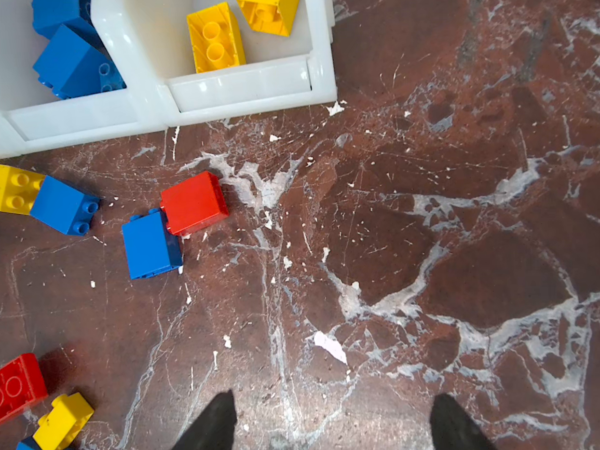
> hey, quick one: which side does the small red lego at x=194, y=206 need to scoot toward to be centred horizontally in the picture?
Right
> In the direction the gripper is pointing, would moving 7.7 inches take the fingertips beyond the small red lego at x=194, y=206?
Yes
